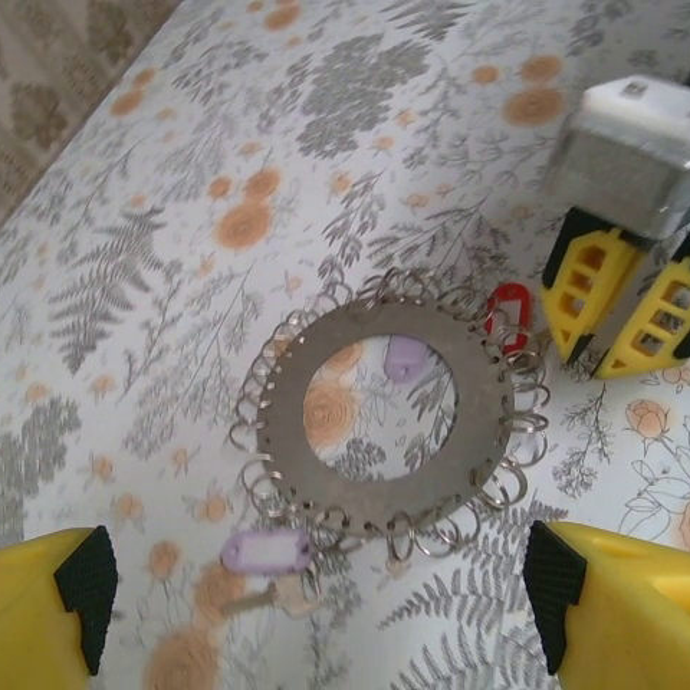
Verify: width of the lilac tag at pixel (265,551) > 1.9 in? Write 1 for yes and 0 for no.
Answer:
0
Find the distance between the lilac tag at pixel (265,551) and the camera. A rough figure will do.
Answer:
~28 cm.
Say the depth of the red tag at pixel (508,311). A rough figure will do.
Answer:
~31 cm.
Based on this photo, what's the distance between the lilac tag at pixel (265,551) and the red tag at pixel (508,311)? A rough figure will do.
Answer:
~18 cm.
